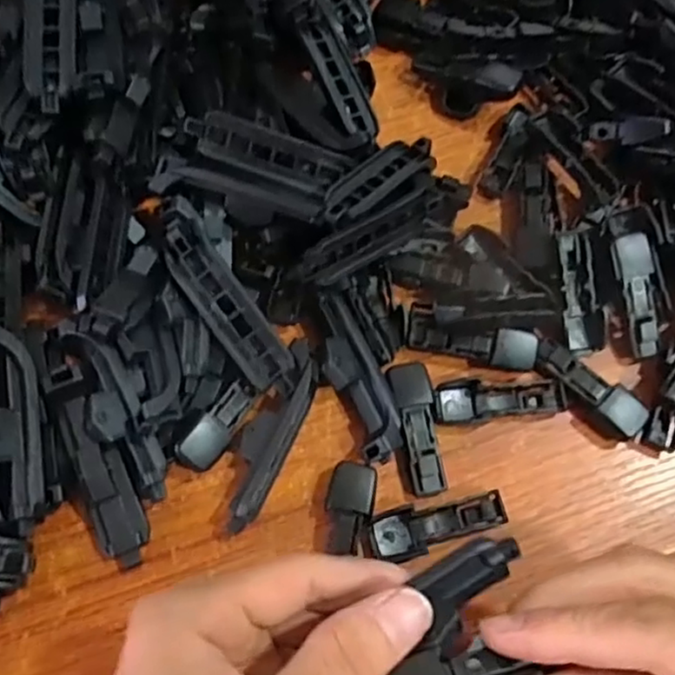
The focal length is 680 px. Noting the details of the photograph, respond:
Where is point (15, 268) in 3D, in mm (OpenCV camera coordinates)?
(-126, -27, 267)

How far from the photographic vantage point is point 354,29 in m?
0.311

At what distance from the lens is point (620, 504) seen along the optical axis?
26.6cm

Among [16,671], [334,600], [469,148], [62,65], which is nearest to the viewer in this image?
[334,600]

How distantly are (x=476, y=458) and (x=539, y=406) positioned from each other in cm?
3.4

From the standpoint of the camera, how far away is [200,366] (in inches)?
10.07

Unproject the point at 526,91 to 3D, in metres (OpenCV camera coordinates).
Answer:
(0.092, -0.119, 0.330)

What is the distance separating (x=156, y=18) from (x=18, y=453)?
0.180 m

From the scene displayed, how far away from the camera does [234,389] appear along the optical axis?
0.264 m

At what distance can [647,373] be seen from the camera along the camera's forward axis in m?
0.281

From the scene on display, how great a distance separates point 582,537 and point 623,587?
3.20 inches

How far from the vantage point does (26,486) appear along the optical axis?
24.2 cm

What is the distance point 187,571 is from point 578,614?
0.142 metres

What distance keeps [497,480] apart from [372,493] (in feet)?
0.168

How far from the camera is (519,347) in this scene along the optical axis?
0.275 meters

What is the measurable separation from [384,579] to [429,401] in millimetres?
87

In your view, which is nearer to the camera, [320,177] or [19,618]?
[19,618]

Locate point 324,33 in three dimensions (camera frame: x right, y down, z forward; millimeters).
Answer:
(-6, -138, 310)

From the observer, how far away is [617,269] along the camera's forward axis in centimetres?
28.0

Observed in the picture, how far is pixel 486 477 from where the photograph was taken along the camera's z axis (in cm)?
26.7

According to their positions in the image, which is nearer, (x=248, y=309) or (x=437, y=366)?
(x=248, y=309)

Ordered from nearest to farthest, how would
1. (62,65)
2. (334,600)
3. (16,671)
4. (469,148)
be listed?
1. (334,600)
2. (16,671)
3. (62,65)
4. (469,148)
